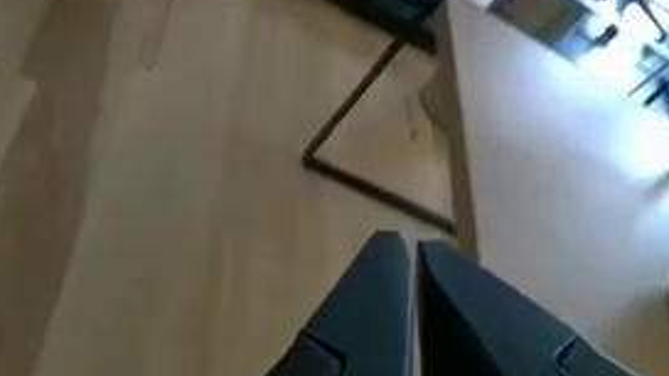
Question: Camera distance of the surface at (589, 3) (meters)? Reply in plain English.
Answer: The surface at (589, 3) has a depth from the camera of 0.517 m.

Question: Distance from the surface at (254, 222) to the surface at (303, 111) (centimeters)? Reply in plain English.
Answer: The actual distance between the surface at (303, 111) and the surface at (254, 222) is close to 11.5 cm.

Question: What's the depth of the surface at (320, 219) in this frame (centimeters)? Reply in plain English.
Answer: From the lens, the surface at (320, 219) is about 47.8 cm away.

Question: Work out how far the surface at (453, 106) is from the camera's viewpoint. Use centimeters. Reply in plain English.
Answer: The distance between the lens and the surface at (453, 106) is 34.7 cm.

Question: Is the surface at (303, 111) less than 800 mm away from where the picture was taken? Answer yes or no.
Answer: yes

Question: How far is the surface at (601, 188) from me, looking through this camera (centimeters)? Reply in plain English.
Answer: The estimated depth of the surface at (601, 188) from the camera is 37.2 cm.

